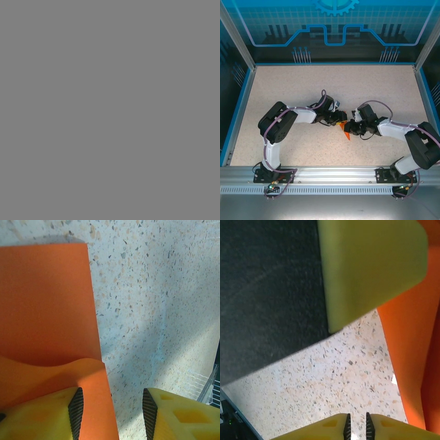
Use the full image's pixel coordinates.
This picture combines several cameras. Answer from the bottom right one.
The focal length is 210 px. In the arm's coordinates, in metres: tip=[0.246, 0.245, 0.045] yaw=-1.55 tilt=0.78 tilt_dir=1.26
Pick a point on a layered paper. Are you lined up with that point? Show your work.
Layered paper: pixel (423, 350)
Going straight down, the gripper lands at: (402, 395)
Gap right in the picture ≈ 0.012 m
Gap up in the picture ≈ 0.029 m
Picture right, in the arm's axes = (cos(yaw), sin(yaw)) = (cos(-1.55), sin(-1.55)) = (0.021, -1.000)
Picture up, in the arm's axes = (-sin(yaw), cos(yaw)) = (1.000, 0.021)
Move = gap right × picture right + gap up × picture up = 0.012 × (0.021, -1.000) + 0.029 × (1.000, 0.021) = (0.029, -0.011) m
New position = tip + move = (0.246, 0.245) + (0.029, -0.011) = (0.275, 0.234) m
Length of the move = √(0.029² + (-0.011)²) = 0.031 m
Lined up (within 0.02 m)? 0.031 ≥ 0.02, so no
